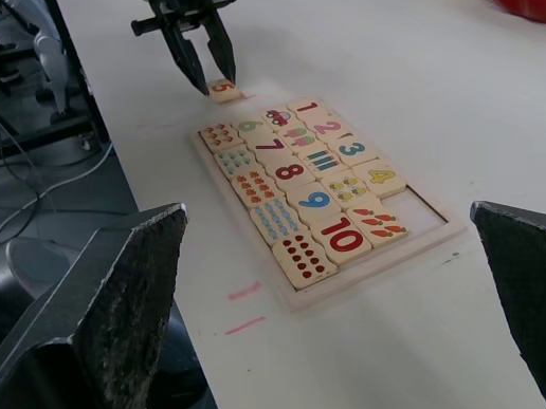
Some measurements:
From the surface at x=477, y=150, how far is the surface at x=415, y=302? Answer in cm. Around 15.8 centimeters, point to point.
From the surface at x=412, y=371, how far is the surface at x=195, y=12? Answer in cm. Around 36.5 centimeters, point to point.
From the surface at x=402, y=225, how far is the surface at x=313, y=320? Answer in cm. Around 8.9 centimeters, point to point.
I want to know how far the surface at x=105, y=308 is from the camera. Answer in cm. 6.4 centimeters or so.
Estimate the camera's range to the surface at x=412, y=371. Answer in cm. Around 20.2 centimeters.
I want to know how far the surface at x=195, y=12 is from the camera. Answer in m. Around 0.402 meters.
